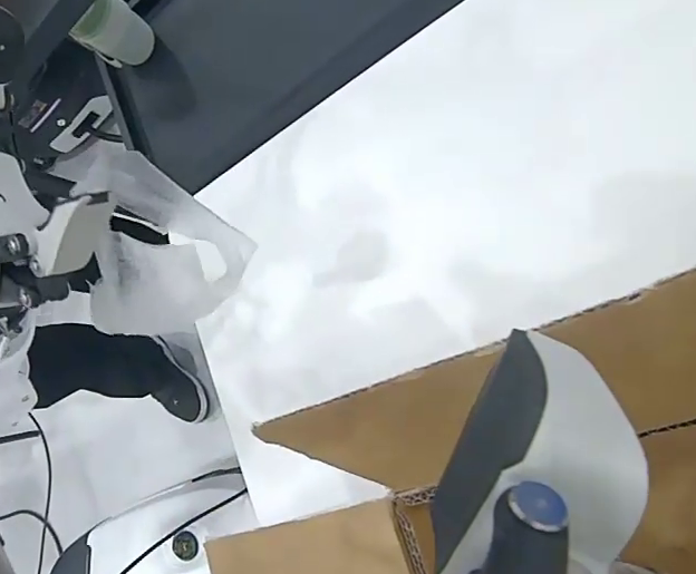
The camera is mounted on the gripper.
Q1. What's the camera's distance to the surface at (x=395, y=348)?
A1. That's 456 millimetres.

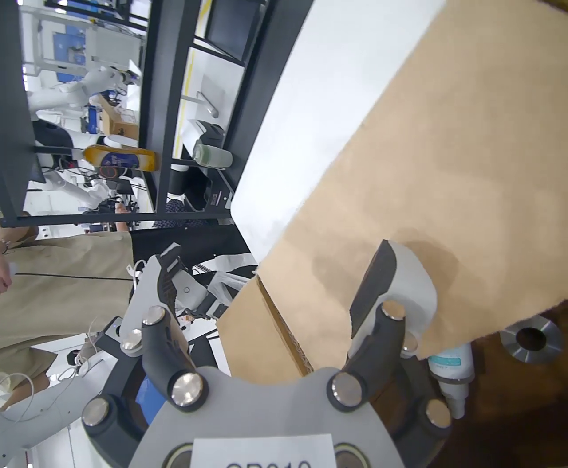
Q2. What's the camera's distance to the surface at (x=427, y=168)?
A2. That's 101 millimetres.

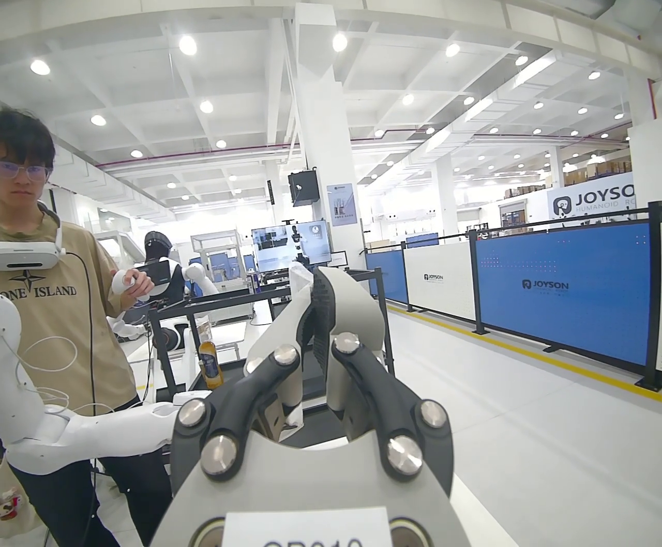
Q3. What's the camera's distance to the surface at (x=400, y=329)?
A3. That's 3158 millimetres.

